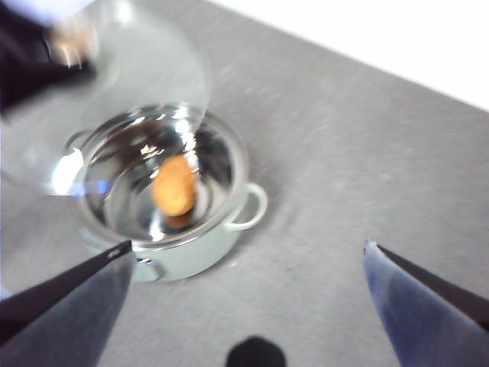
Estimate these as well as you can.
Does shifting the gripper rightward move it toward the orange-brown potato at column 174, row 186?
No

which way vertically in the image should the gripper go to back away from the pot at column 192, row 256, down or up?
Up

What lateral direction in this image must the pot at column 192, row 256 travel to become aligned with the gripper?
Right

